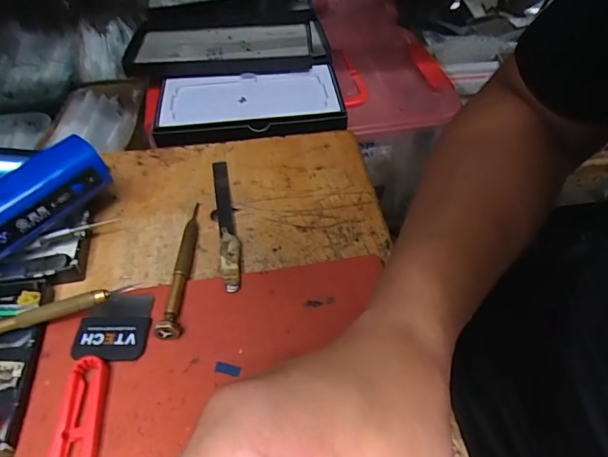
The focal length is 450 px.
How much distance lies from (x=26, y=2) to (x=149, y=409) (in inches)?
24.98

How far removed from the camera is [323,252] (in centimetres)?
29.8

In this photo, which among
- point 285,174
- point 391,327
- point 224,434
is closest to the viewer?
point 224,434

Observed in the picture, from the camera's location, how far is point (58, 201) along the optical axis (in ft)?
0.887

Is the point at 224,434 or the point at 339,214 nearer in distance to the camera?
the point at 224,434

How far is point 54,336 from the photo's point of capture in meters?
0.253

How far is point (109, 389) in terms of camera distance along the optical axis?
23.1 centimetres

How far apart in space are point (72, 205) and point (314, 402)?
0.696 feet

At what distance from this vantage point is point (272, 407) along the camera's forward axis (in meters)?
0.137

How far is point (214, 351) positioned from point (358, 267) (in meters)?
0.102

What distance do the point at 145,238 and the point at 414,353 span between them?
209 mm

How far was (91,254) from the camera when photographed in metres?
0.298

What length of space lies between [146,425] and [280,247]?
0.433 ft

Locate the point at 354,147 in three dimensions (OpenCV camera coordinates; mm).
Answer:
(41, -66, 363)

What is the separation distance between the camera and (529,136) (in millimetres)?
289

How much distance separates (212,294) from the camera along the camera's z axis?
0.890 feet

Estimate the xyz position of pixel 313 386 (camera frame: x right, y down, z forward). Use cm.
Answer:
(0.3, 5.1, 14.5)

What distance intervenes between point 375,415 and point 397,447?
0.011 metres

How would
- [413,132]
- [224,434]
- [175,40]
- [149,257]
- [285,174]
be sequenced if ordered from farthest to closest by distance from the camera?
1. [175,40]
2. [413,132]
3. [285,174]
4. [149,257]
5. [224,434]

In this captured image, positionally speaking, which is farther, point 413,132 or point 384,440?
point 413,132

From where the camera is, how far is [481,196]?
0.248 metres

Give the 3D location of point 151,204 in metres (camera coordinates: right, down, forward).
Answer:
(-0.111, -0.018, 0.326)

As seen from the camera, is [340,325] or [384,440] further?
[340,325]
